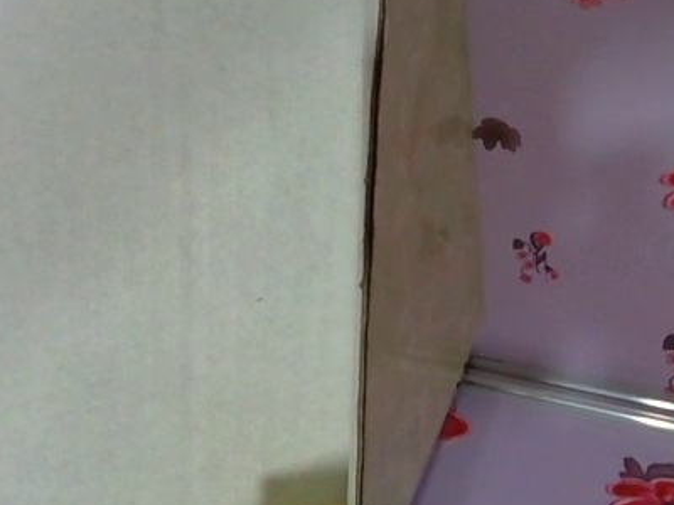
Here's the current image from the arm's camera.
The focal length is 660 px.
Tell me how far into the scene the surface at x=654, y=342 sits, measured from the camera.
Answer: ~649 millimeters
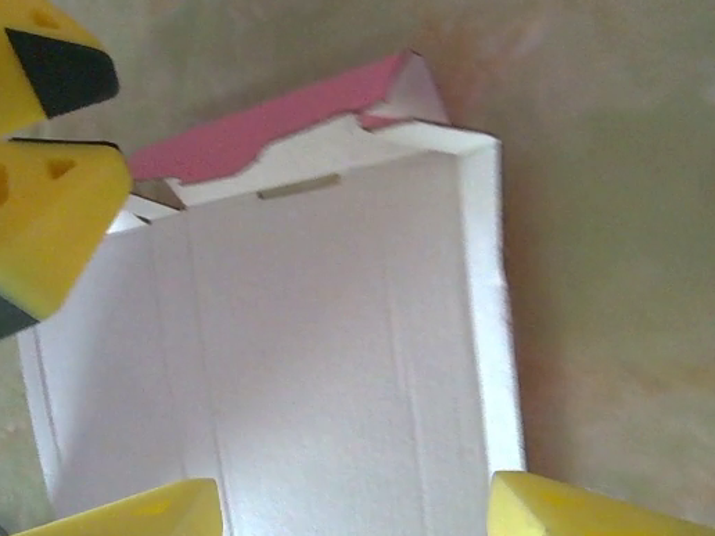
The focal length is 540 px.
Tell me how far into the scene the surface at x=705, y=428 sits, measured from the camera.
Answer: ~134 millimeters
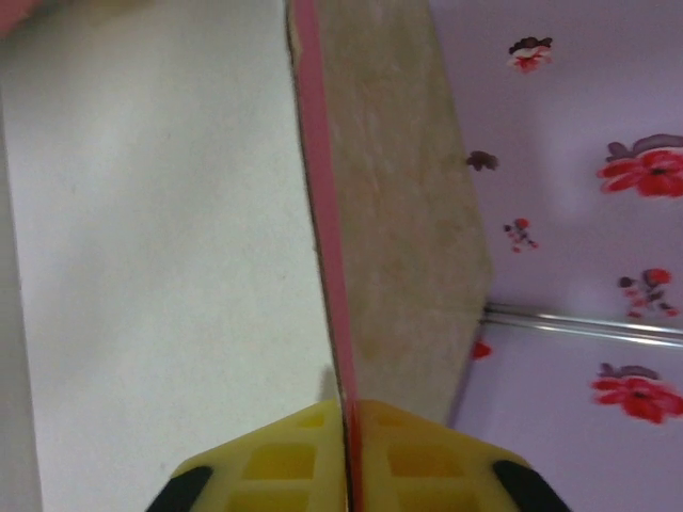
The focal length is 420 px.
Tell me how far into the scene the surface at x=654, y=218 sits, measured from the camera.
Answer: ~510 millimeters
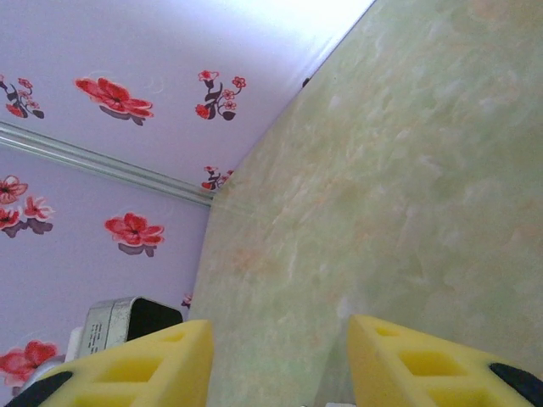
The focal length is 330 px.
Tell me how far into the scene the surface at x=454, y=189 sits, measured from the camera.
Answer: ~188 millimeters
